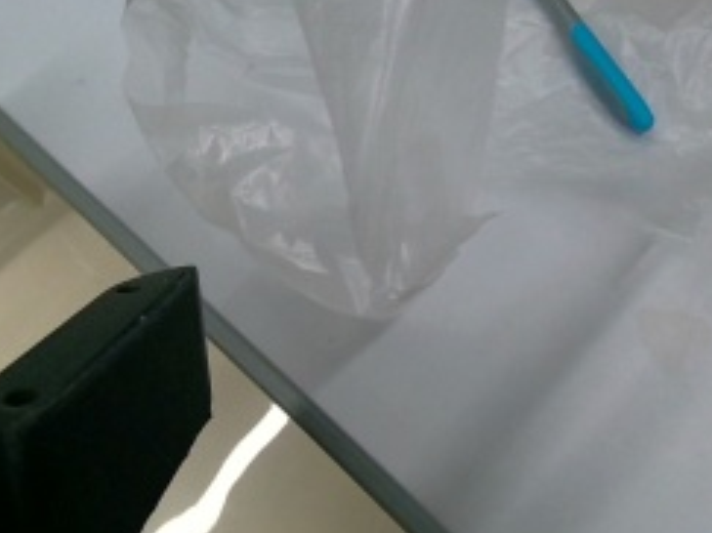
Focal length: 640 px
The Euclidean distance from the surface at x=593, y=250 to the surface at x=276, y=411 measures one hundred eighteen millimetres.
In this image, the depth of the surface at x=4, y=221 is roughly two hundred sixty-four millimetres.
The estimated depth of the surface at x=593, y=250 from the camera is two hundred seven millimetres.
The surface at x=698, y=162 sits two hundred six millimetres from the camera.
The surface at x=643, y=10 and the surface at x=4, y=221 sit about two hundred fifty-eight millimetres from each other.
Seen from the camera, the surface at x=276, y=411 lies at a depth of two hundred eight millimetres.
